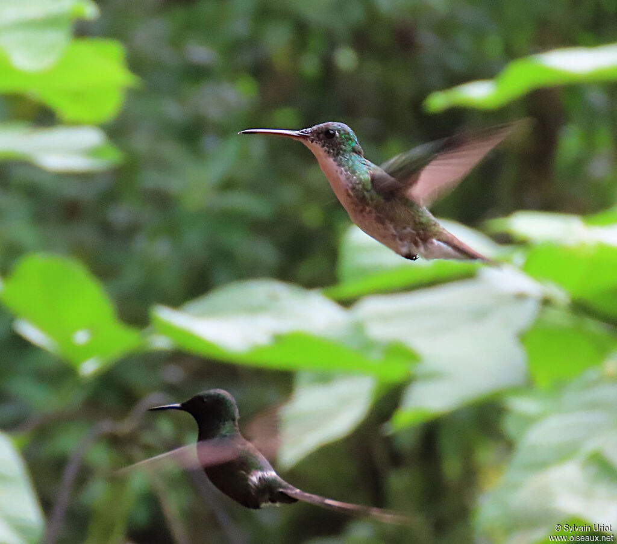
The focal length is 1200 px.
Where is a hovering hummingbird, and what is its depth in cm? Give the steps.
Position in the image: (244, 461)
Endpoints: (150, 409), (407, 522)
Size in pixels = √((407 - 150)² + (522 - 409)²) = 281 px
Actual size ≈ 9.5 cm
Depth = focal length × actual size / size in pixels = 1200 × 9.5 / 281 = 40.6 cm
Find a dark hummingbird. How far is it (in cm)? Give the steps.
Position in the image: (399, 184)
Endpoints: (241, 132), (488, 260)
Size in pixels = √((488 - 241)² + (260 - 132)²) = 278 px
Actual size ≈ 10.0 cm
Depth = focal length × actual size / size in pixels = 1200 × 10.0 / 278 = 43.2 cm
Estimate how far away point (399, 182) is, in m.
0.432
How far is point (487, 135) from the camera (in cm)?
43.5
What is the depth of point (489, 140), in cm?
43.8
